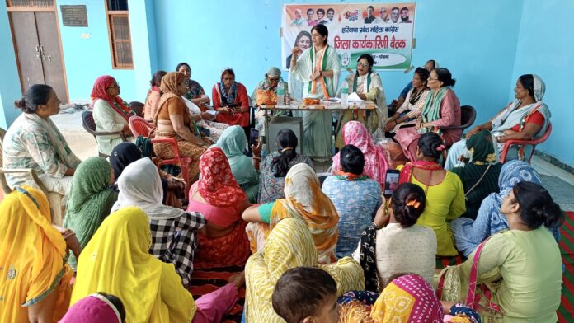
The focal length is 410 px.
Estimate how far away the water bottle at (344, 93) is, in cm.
510.2
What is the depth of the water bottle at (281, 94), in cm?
511.3
